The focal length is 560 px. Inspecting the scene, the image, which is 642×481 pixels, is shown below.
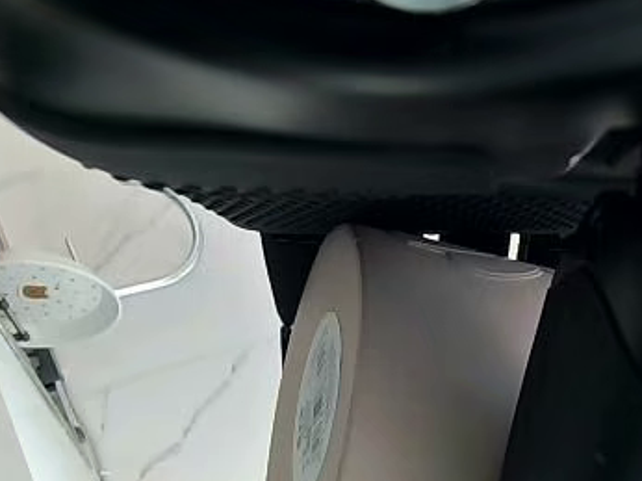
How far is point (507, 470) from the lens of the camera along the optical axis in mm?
70

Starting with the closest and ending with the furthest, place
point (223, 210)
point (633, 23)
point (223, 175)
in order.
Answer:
point (633, 23) < point (223, 175) < point (223, 210)

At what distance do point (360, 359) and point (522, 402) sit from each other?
2.4cm

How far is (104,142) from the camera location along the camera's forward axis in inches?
2.48

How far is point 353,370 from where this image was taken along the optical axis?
8.1 cm

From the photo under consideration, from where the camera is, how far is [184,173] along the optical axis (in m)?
0.067

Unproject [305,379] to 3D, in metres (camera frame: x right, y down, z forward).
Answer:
(-0.003, 0.026, 0.105)

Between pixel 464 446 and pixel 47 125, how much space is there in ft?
0.203

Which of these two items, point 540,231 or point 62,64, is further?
point 540,231

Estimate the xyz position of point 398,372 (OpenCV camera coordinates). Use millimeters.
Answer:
(11, 19, 81)

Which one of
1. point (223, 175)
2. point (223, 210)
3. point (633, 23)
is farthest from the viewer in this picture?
point (223, 210)

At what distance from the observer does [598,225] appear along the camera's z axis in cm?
5.9

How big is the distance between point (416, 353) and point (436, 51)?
0.149ft

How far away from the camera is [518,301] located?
86 millimetres

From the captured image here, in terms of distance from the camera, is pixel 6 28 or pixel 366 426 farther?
pixel 366 426

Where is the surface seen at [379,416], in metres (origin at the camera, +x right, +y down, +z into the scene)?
(0.008, 0.025, 0.079)

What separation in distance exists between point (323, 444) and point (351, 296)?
24mm

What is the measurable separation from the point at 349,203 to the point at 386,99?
36 millimetres

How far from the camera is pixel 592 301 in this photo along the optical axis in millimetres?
56

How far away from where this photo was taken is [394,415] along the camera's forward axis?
79mm

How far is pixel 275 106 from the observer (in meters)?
0.055

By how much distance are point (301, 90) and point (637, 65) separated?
0.029 meters
